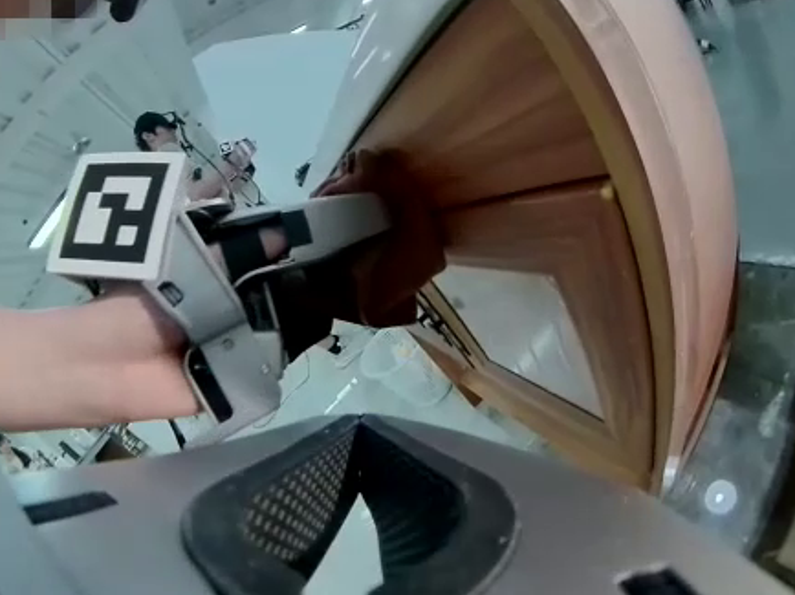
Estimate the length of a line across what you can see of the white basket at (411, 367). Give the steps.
Physical size ≈ 32.3 cm
Opposite edges: (371, 338), (435, 402)
Size in the image = √((435 - 371)² + (402 - 338)²) = 91 px
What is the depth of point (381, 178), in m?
0.168
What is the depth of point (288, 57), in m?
3.228
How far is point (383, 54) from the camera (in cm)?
9.2
